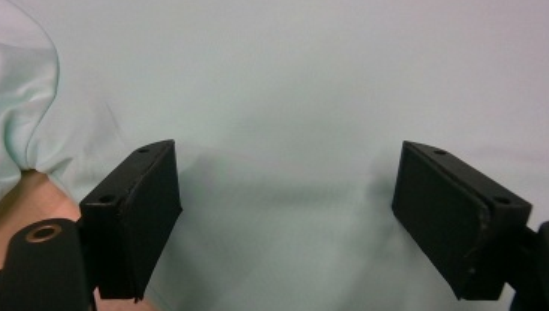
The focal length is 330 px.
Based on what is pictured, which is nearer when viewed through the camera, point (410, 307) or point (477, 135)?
point (410, 307)

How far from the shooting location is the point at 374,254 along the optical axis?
0.289ft

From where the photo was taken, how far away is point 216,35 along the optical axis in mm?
139

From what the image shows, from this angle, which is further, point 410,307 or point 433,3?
point 433,3

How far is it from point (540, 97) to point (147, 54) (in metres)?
0.155

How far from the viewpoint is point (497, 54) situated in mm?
142

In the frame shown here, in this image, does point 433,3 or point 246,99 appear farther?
point 433,3

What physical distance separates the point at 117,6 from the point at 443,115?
0.145 metres

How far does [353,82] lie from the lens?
115mm

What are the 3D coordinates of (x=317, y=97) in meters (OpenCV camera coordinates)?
(0.014, -0.019, 0.109)

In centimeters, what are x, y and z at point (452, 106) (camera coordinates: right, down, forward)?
(6.3, -1.7, 11.6)

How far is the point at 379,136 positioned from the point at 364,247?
0.036 meters

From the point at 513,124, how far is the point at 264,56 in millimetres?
91

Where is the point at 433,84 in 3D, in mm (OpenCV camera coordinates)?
(58, -26, 122)

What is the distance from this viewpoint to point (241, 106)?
0.106 m

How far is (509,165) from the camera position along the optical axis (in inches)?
4.11

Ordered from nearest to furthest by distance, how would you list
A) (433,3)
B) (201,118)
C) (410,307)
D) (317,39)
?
1. (410,307)
2. (201,118)
3. (317,39)
4. (433,3)

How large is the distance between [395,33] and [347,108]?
0.171 feet

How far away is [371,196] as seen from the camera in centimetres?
9.5

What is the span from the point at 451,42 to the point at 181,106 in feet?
0.388

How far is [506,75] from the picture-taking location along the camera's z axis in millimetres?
137

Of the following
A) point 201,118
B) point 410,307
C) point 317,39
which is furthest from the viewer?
point 317,39

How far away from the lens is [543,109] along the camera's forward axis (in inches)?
5.10
